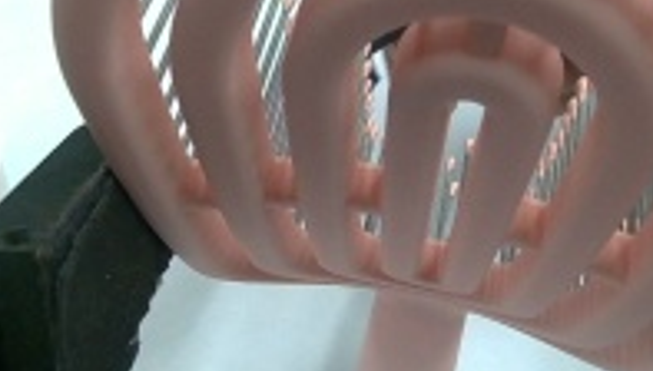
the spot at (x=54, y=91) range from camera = 0.39 meters.
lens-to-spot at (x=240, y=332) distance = 0.30 meters.
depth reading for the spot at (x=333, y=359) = 0.29 meters.
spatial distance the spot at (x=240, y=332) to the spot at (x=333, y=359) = 0.04 meters.
